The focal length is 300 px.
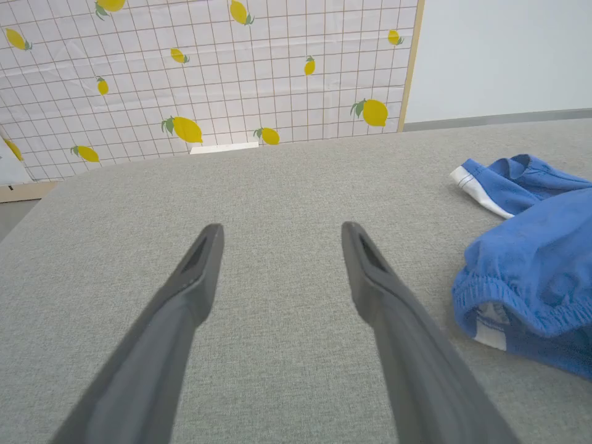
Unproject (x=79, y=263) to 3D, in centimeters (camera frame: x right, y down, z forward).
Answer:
(-21.1, 4.0, 27.4)

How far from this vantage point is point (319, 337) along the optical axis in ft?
0.703

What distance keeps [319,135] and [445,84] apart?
0.532m

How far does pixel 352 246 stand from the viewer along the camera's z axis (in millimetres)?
98

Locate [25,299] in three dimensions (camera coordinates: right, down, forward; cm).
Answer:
(-24.3, 7.1, 24.7)

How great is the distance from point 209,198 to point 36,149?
920 millimetres

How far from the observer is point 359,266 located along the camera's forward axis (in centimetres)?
9.0

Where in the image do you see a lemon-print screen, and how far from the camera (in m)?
(184, 74), 0.798 m

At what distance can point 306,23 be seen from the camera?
766mm

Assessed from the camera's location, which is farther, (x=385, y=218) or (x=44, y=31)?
(x=44, y=31)

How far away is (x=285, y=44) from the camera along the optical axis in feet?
2.588

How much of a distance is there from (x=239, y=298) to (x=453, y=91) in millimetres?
1219

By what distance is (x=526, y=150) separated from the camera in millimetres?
404

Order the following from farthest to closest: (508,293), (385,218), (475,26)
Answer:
(475,26) → (385,218) → (508,293)

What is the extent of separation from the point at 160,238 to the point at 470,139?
0.437 m

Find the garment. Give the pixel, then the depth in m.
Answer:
[574,246], 0.205 m

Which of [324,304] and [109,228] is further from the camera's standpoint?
[109,228]

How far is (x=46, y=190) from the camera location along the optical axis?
0.951m

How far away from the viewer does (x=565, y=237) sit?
0.685ft
